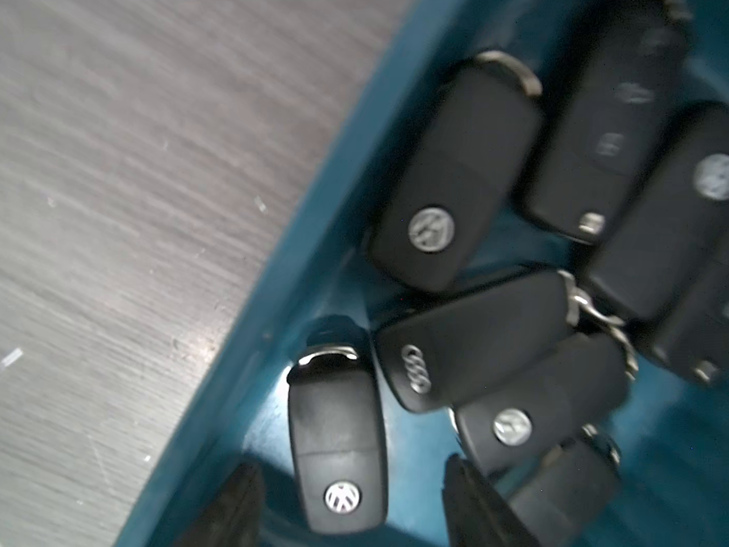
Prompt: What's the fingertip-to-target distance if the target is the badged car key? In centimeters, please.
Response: 2.0 cm

